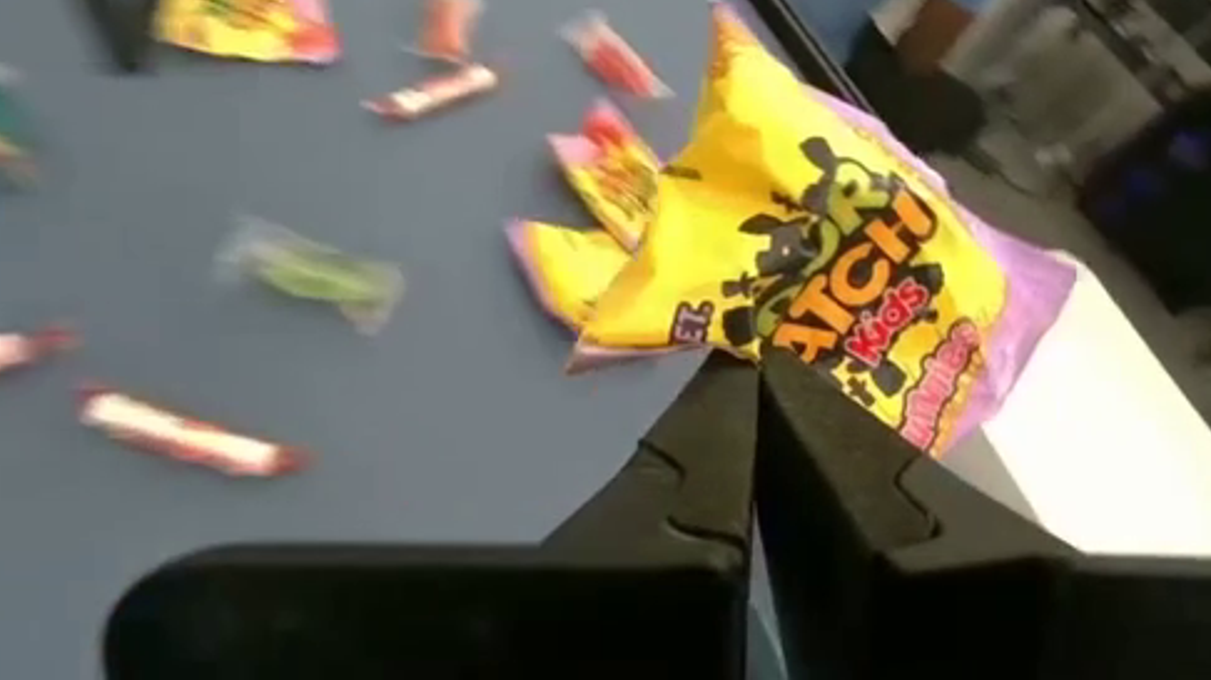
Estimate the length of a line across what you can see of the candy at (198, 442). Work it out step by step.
Physical span ≈ 7.6 cm
Edge pixels: (81, 405), (290, 471)
Apparent span = √((290 − 81)² + (471 − 405)²) = 219 px
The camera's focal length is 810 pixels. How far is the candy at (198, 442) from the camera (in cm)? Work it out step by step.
Depth = focal length × physical span / apparent span = 810 × 7.6 / 219 = 28.1 cm
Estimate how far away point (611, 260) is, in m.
0.413
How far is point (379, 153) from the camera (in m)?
0.410
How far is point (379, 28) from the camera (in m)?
0.458
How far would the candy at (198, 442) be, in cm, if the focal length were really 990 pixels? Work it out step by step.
Depth = focal length × physical span / apparent span = 990 × 7.6 / 219 = 34.4 cm
